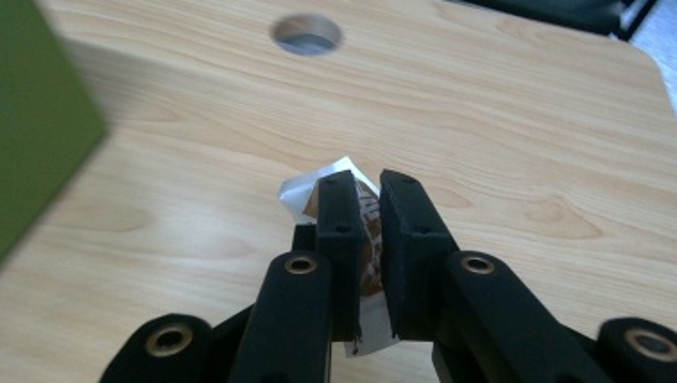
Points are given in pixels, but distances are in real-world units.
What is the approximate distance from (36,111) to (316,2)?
20.4 cm

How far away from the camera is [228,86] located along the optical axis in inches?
9.10

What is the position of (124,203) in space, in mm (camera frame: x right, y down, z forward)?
(-102, 6, 180)

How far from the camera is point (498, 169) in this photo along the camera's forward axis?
0.217 metres

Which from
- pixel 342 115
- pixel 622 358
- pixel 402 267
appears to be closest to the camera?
pixel 622 358

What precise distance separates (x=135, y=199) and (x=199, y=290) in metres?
0.058

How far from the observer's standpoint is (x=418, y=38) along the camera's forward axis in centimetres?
27.7

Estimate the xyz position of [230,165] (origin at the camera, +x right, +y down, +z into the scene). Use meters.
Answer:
(-0.056, -0.013, 0.199)

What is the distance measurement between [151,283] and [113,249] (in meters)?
0.025

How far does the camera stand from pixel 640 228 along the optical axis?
8.07 inches

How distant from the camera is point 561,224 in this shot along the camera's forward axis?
0.201 metres

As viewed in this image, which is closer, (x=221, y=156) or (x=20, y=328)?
(x=20, y=328)

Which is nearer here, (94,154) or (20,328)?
(20,328)

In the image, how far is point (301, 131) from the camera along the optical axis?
21.7cm

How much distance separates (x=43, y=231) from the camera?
6.61 inches

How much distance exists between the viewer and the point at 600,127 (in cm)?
24.5

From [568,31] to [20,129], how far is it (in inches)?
13.90

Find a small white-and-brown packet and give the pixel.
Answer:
[371, 237]
